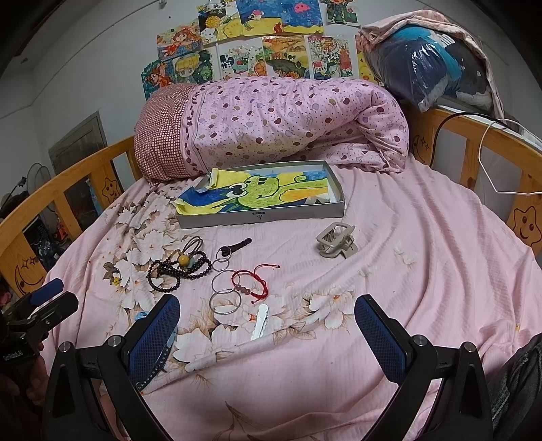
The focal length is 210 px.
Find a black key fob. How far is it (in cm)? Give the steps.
Position in the image: (237, 245)
Opposite edges: (220, 253), (249, 244)
Size in pixels = √((249 - 220)² + (253 - 244)²) = 30 px
Real size ≈ 5.2 cm
Depth = focal length · real size / size in pixels = 210 · 5.2 / 30 = 36.4 cm
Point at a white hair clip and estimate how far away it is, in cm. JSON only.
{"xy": [260, 320], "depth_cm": 23.5}
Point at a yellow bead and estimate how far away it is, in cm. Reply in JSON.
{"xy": [184, 259], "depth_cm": 31.5}
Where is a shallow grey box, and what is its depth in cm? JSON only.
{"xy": [260, 215], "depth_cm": 38.9}
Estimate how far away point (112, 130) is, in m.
1.086
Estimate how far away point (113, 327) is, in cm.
22.8
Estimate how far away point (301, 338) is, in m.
0.207
